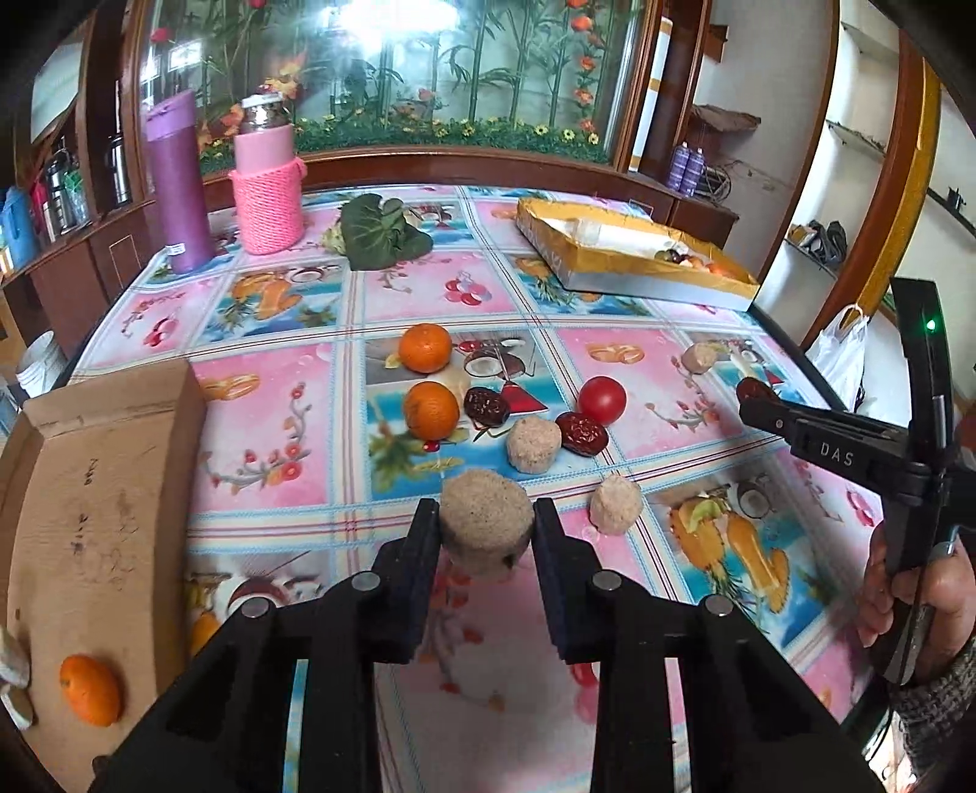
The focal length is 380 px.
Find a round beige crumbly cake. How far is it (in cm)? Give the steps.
Location: (486, 513)
Edges: (440, 522), (532, 522)
Apparent span = 532 - 440 = 92 px
True span ≈ 2.8 cm
Depth = focal length × true span / apparent span = 380 × 2.8 / 92 = 11.6 cm
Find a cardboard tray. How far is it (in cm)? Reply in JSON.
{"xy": [581, 268], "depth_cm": 32.1}
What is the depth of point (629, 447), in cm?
21.9
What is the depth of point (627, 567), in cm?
16.5
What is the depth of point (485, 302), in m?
0.306
